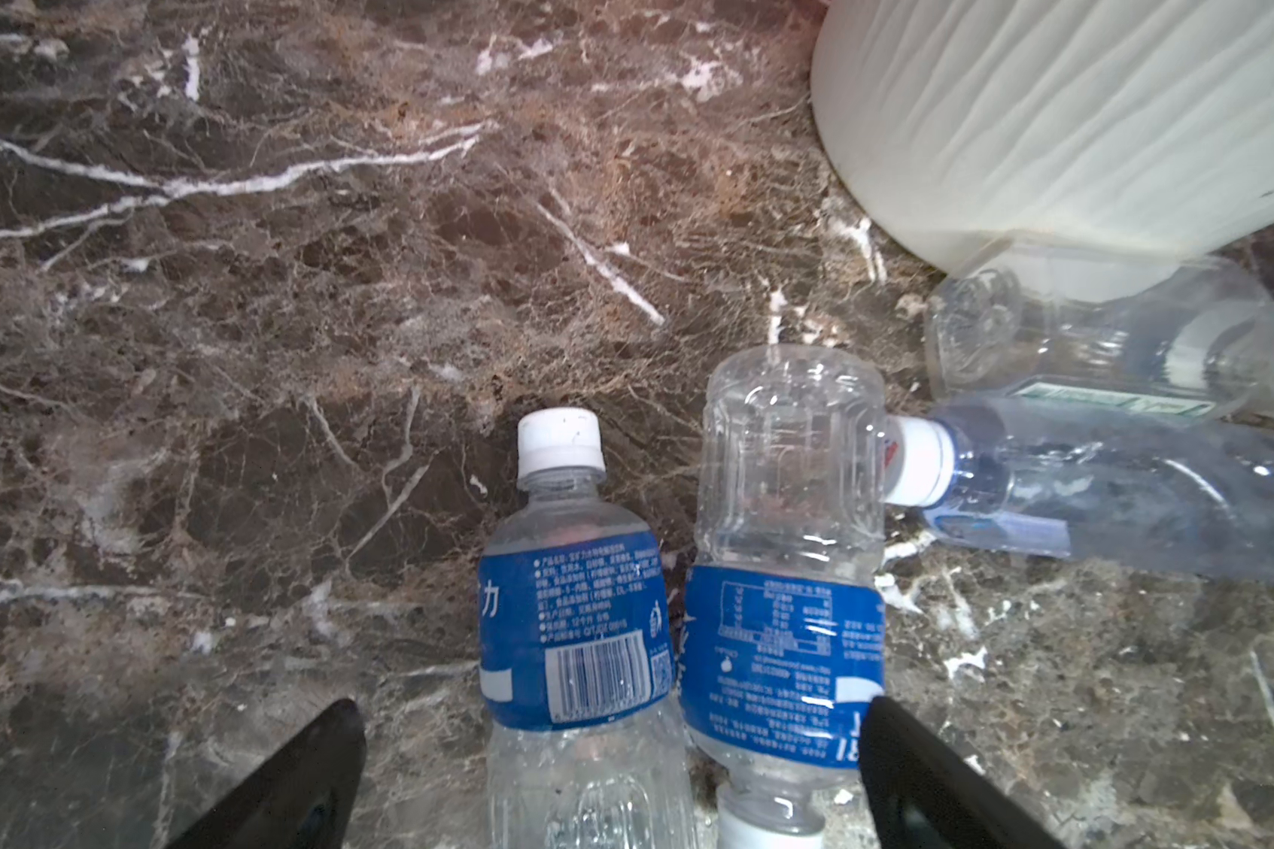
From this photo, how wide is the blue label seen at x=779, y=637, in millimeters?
57 millimeters
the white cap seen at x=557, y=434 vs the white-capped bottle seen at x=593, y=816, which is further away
the white cap
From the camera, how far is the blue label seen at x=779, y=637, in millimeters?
146 millimeters
